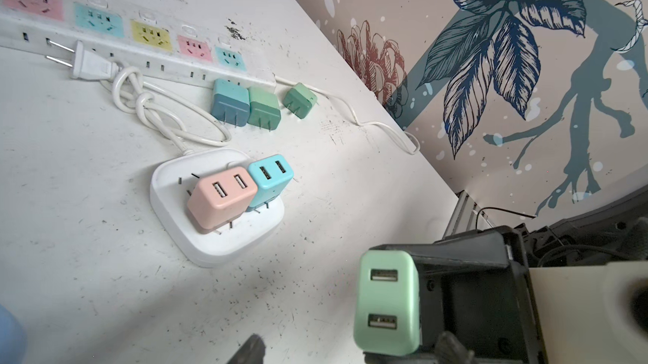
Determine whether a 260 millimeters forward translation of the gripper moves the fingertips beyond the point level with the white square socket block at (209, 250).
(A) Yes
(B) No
(A)
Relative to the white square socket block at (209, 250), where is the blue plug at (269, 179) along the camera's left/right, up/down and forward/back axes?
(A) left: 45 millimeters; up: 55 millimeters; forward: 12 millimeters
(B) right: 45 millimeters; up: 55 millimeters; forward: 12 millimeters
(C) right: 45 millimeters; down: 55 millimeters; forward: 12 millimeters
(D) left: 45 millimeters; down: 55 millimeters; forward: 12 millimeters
(B)
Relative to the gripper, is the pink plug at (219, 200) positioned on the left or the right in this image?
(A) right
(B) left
(B)
